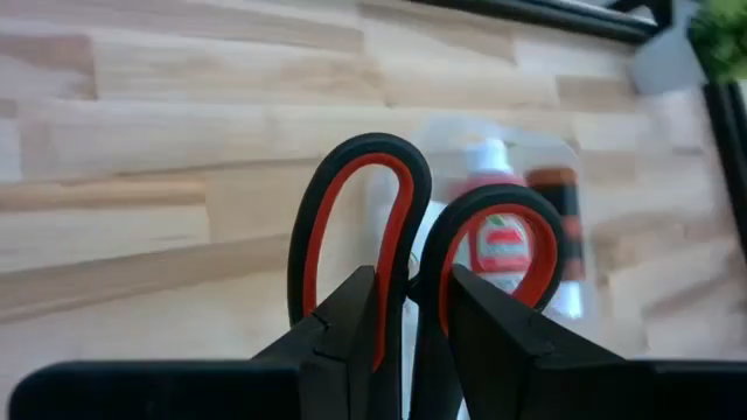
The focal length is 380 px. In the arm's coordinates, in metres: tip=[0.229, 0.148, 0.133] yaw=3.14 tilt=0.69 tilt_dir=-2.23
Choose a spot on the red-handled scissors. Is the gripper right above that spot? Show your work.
Red-handled scissors: at (363, 152)
Going straight down, the gripper lands at: (411, 279)
Gap right in the image ≈ -0.019 m
Gap up in the image ≈ 0.033 m
Image right, in the arm's axes = (cos(yaw), sin(yaw)) = (cos(3.14), sin(3.14)) = (-1.000, 0.002)
Image up, in the arm's axes = (-sin(yaw), cos(yaw)) = (-0.002, -1.000)
Move = gap right * image right + gap up * image up = -0.019 * (-1.000, 0.002) + 0.033 * (-0.002, -1.000) = (0.019, -0.033) m
Target = tip + move = (0.229, 0.148) + (0.019, -0.033) = (0.248, 0.115) m
Length of the move = sqrt(0.019^2 + (-0.033)^2) = 0.038 m
Lined up (within 0.02 m)? 0.038 >= 0.02, so no
